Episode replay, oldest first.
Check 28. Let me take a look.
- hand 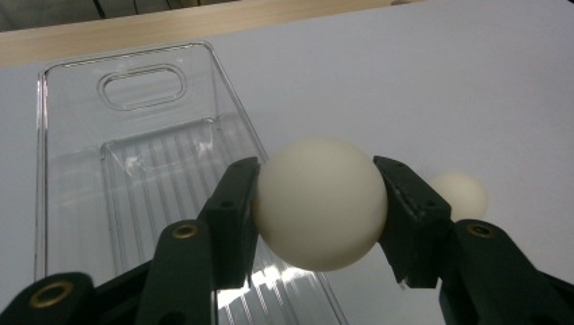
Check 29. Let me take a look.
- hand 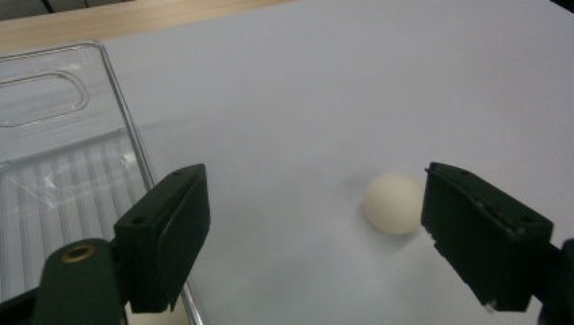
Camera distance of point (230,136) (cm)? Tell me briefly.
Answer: I'd say 23.3 cm.
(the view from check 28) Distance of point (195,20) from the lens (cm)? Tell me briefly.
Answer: Its depth is about 37.2 cm.
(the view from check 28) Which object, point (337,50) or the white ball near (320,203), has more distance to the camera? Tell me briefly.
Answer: Point (337,50) is further.
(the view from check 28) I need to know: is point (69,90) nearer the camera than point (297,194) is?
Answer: No
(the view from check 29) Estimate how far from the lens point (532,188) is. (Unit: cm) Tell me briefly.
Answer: 23.6 cm, roughly.
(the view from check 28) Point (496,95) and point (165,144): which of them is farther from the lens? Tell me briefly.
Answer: Point (496,95) is further away.
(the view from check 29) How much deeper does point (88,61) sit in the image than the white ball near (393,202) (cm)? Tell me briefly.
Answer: I'd say 8.4 cm.
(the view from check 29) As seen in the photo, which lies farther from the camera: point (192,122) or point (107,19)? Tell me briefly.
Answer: Point (107,19) sits farther back.
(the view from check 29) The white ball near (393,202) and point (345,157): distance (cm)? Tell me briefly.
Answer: Roughly 6.5 cm in a straight line.
